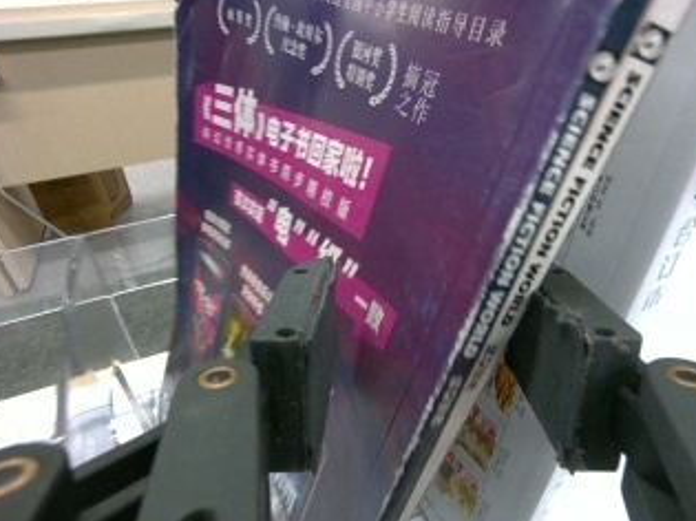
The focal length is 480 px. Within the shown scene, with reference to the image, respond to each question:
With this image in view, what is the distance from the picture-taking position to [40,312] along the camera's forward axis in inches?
10.38

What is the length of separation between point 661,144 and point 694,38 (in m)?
0.02

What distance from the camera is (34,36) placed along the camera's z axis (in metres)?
1.14

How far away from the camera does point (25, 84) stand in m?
1.20

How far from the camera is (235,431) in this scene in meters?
0.06

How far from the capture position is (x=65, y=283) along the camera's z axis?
257 mm

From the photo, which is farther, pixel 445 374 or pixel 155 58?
pixel 155 58

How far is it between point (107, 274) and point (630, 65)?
0.26m

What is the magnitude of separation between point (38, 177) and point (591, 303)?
5.063 feet

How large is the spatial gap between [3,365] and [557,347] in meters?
0.30

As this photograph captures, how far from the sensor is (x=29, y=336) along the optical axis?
0.27 metres

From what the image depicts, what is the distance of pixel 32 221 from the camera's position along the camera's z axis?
1595 mm

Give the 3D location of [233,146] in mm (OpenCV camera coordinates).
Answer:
(-43, -43, 186)

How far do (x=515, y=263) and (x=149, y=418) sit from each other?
283 millimetres

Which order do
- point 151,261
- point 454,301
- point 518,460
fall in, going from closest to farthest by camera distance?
point 454,301 → point 518,460 → point 151,261

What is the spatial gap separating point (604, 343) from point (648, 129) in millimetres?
58

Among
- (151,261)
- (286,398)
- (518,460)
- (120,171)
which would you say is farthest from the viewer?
(120,171)

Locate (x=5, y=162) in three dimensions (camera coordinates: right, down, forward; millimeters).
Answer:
(-875, -252, 1289)

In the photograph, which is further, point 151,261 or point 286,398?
point 151,261

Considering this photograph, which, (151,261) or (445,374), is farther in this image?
(151,261)

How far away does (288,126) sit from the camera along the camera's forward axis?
15.3 cm

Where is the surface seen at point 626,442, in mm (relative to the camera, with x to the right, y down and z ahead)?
(42, 28, 69)

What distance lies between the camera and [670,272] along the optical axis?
112 mm
